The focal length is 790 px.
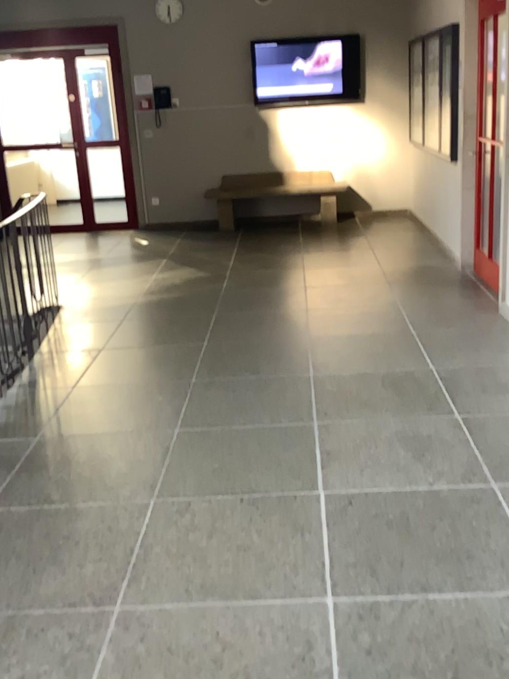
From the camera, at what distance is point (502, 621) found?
240cm

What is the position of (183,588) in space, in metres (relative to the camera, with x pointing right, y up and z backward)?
(-0.24, -0.83, -2.68)

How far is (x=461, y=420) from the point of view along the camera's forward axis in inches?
148

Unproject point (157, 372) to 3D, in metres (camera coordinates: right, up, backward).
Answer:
(-0.57, -0.19, -4.66)

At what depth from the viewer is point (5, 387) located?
443cm

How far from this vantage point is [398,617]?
8.05 feet

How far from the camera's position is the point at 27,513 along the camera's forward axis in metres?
3.22

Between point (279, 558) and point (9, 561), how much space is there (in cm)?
98

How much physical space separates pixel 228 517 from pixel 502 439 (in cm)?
133

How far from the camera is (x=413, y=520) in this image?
296 cm

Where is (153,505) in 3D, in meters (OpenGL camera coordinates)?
(-0.40, -0.67, -3.20)

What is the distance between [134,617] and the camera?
2551mm

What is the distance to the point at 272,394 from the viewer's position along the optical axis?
13.9 feet

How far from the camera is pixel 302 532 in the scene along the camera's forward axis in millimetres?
2953
